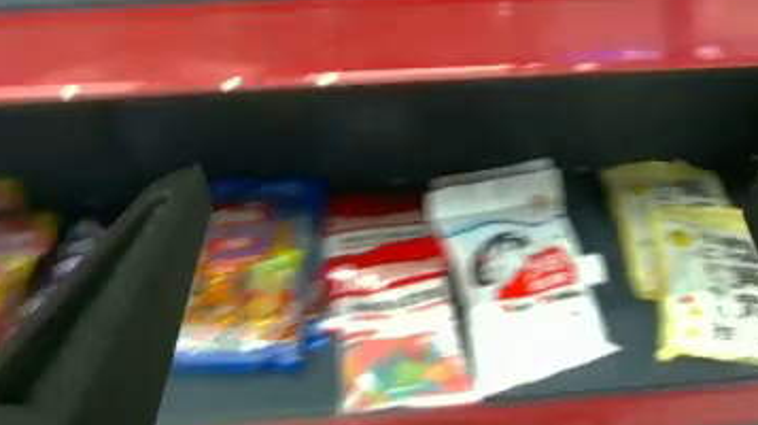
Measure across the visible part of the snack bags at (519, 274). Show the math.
Actual size ~ 14.6 cm
Edge pixels: (461, 289), (598, 256)
Size in the image = sqrt((598 - 461)**2 + (289 - 256)**2) = 141 px
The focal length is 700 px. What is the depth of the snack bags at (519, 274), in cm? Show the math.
Depth = focal length * actual size / size in the image = 700 * 14.6 / 141 = 72.5 cm
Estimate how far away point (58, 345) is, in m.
0.086
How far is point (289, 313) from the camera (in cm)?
65.4
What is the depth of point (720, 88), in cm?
74.8
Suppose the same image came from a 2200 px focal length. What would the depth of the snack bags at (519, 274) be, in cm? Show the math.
Depth = focal length * actual size / size in the image = 2200 * 14.6 / 141 = 227.8 cm
